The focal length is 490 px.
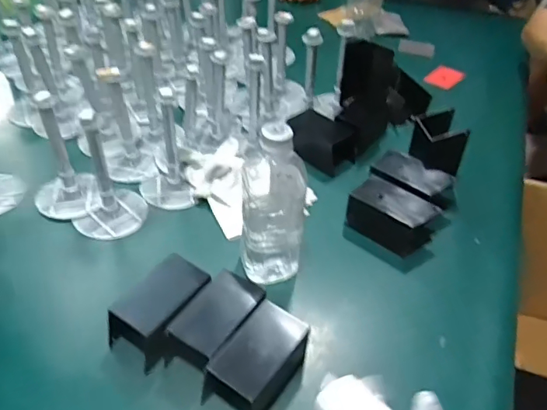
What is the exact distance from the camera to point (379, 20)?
3.743 ft

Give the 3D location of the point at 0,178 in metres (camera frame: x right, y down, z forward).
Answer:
(-0.390, -0.038, 0.700)

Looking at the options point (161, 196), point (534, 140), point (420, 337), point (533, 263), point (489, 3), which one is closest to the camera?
point (420, 337)

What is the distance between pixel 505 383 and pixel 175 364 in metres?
0.344

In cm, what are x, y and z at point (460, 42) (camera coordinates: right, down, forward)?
(48.9, -42.6, 128.3)

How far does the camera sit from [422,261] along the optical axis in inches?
24.41

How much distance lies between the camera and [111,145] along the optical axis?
2.490 ft

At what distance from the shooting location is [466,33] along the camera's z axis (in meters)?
1.326

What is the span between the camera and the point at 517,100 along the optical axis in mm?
937

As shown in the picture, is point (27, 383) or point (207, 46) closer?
point (27, 383)

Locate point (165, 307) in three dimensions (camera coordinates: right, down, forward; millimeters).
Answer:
(-106, 100, 481)

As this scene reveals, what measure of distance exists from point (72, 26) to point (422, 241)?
617 mm

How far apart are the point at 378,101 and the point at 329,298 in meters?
0.337

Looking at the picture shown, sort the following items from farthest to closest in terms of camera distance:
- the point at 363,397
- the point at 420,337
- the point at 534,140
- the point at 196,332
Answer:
1. the point at 534,140
2. the point at 420,337
3. the point at 196,332
4. the point at 363,397

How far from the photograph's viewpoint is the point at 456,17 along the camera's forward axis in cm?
142.1

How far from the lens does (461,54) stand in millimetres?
1190

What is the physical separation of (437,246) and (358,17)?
659 millimetres

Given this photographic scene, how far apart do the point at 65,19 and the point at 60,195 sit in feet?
0.932

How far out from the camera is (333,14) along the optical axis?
3.763 feet

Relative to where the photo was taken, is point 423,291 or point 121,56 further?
point 121,56

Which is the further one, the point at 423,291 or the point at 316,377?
the point at 423,291

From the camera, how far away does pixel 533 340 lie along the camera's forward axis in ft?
3.103

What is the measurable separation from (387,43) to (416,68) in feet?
0.285
